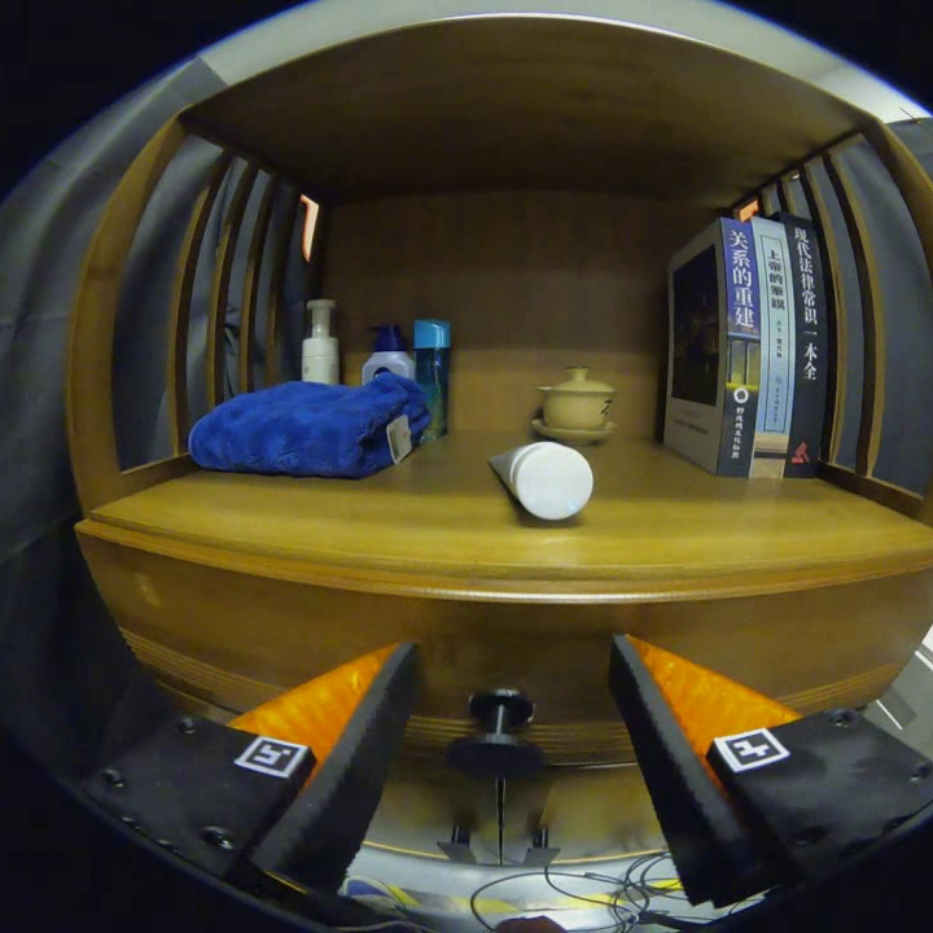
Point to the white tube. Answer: (544,478)
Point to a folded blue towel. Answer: (307,425)
